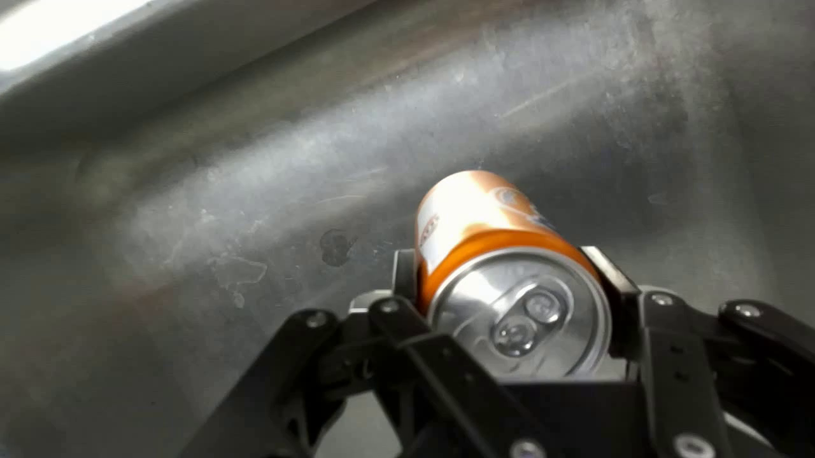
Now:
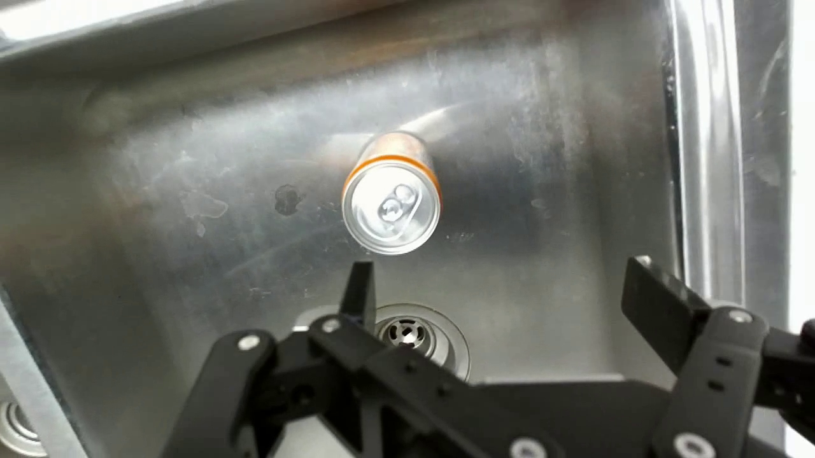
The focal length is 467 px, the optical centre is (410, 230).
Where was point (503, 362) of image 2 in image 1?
hidden
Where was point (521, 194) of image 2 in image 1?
[633, 190]
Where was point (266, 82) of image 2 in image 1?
[287, 108]
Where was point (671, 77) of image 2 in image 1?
out of view
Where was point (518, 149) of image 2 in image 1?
[621, 133]
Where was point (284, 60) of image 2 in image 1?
[304, 76]
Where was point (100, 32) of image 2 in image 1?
[40, 72]
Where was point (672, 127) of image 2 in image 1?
out of view
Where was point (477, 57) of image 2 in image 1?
[549, 23]
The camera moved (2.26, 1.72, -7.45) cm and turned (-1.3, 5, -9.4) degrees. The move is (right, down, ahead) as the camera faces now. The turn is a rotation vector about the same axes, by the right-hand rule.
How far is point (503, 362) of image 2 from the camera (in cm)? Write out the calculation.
Match in image 1: hidden, so can't triangulate
Depth by eye ~ 39.4 cm
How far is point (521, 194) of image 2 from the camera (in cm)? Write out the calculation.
Match in image 1: (633, 190)
Lens distortion: small
Corrected for the turn = (633, 190) rotated by (1.3, -5, 9.4) degrees = (589, 213)
Disparity in x = 589 - 521 = 68 px
Pixels from centre = 589 - 410 = 179 px
Depth = (focal length * move right - pixels from centre * move ahead) / disparity = (467 * 2.26 - 179 * (-7.45)) / 68 = (1055.42 - (-1333.55)) / 68 = 2388.97 / 68 = 35.1 cm
